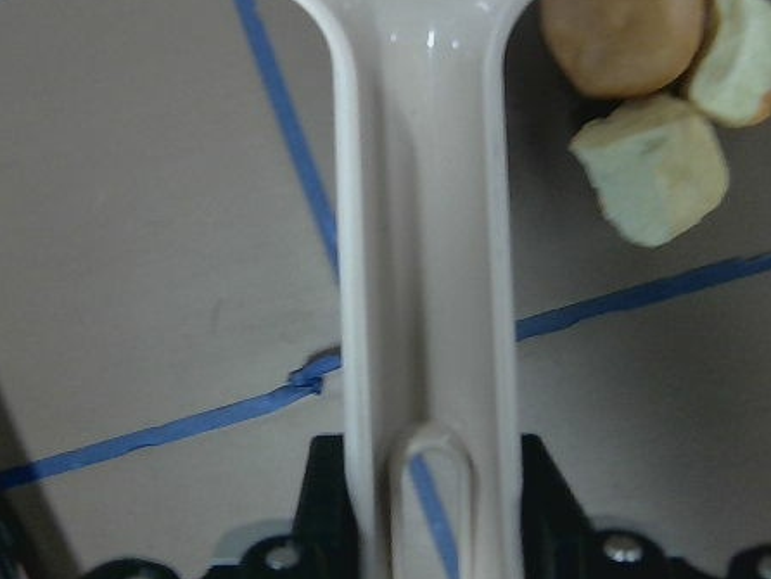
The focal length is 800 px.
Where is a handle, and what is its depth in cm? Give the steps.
Pixel: (424, 248)
Opposite edges: (343, 302), (510, 298)
Size in pixels = √((510 - 343)² + (302 - 298)²) = 167 px
Real size ≈ 3.0 cm
Distance = focal length × real size / size in pixels = 800 × 3.0 / 167 = 14.4 cm
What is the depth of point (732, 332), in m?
0.371
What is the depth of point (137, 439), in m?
0.405
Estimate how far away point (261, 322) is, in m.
0.392
